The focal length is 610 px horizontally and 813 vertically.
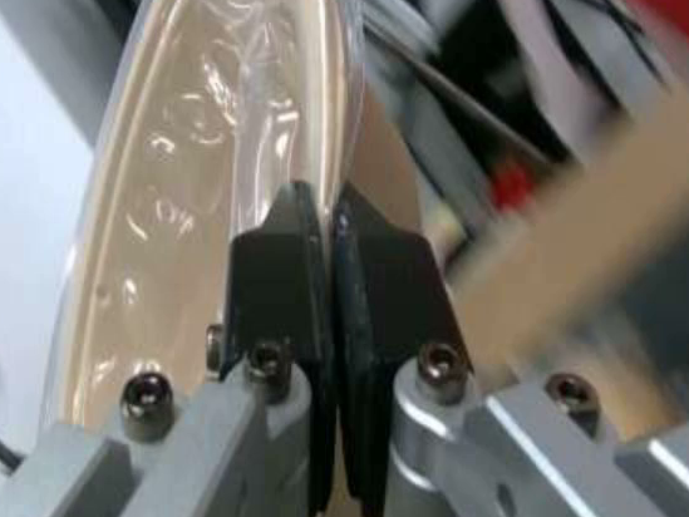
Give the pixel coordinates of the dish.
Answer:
(213, 82)

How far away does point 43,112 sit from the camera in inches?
34.90

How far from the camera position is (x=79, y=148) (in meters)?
0.90

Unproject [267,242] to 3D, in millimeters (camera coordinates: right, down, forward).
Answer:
(-15, -2, 116)

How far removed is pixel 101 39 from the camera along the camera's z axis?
102.6 cm

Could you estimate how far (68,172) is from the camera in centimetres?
91.0

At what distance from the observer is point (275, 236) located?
0.384 ft

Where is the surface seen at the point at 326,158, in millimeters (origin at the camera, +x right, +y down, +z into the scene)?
(-4, -16, 129)

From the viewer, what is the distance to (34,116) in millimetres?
881

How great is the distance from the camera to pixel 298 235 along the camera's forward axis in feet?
0.39

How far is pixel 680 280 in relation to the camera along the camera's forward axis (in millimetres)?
529
